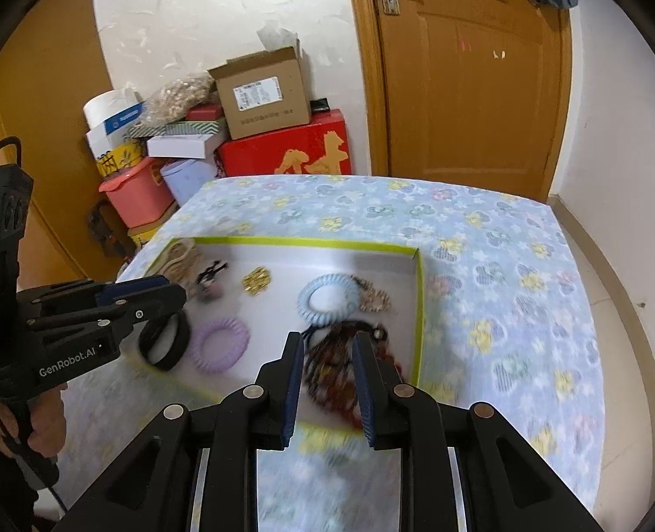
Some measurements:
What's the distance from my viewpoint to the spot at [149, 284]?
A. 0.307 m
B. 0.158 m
B.
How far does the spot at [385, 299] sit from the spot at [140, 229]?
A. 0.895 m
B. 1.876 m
A.
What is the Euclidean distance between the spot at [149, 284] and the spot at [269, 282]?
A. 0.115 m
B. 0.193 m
A.
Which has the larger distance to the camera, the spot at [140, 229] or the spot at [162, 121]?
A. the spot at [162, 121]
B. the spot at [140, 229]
B.
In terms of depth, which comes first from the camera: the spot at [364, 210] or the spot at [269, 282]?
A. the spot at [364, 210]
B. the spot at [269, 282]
B.
